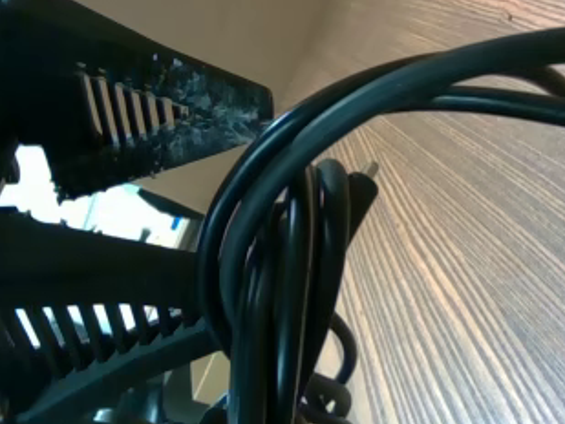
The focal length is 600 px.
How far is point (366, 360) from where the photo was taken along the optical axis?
1.271ft

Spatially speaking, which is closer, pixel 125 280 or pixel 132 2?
pixel 125 280

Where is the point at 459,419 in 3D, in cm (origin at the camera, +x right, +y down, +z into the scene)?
(8.5, 10.0, 28.8)

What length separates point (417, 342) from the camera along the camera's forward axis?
0.342 metres

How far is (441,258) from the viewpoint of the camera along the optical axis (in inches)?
13.73

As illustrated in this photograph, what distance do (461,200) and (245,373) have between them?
0.296m

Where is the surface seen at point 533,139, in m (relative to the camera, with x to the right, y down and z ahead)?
(0.128, -0.037, 0.308)

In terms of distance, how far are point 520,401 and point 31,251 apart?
225 mm

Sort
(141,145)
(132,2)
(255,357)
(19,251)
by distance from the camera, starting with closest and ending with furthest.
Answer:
1. (255,357)
2. (19,251)
3. (141,145)
4. (132,2)

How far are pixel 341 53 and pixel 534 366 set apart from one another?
1.559 feet

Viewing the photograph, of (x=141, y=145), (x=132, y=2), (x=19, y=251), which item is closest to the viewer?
(x=19, y=251)

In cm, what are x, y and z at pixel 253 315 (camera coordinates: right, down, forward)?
(-0.4, 1.4, 8.0)

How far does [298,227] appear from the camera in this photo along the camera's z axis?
0.269 ft

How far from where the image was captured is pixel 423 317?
344mm

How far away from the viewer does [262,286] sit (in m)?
0.081

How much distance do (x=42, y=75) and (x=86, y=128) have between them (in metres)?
0.020

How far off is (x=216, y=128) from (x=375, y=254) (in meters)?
0.273

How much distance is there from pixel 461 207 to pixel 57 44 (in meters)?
0.253

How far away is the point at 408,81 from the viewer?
71 millimetres

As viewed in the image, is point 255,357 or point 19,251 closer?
point 255,357

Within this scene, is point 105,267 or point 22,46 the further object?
point 22,46

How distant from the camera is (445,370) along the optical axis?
0.311 meters

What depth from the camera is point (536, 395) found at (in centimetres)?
25.0
